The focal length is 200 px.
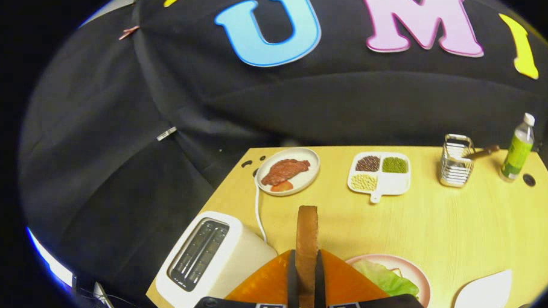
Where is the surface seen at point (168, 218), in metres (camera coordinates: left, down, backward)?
(0.544, 0.349, -0.843)

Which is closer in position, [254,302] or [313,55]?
[254,302]

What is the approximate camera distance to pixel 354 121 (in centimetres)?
59.2

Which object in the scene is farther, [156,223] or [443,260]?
[156,223]

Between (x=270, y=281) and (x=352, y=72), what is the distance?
580 millimetres

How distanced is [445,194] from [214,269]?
0.491 metres

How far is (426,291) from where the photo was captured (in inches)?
6.24

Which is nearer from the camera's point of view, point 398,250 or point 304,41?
point 398,250

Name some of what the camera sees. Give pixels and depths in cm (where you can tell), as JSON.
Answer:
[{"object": "white leaf-shaped dish", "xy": [481, 300]}, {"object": "white cord", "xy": [259, 212]}, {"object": "leafy greens", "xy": [384, 279], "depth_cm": 20.6}, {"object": "metal utensil rack", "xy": [455, 159], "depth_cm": 28.9}, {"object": "white toaster", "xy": [206, 257], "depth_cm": 24.3}, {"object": "green bottle", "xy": [518, 149]}]

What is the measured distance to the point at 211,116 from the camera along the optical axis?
34.16 inches

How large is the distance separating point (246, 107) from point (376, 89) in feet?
1.552

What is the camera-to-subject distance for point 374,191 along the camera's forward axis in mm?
409

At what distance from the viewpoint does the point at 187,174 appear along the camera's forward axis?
965 millimetres

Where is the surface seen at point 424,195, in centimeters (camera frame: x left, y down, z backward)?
(-33.8, 10.3, -34.5)

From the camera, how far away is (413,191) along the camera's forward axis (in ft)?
1.216

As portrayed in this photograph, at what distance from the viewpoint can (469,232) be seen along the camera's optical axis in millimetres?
210

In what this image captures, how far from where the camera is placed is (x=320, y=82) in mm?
559

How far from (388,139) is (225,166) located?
0.787m
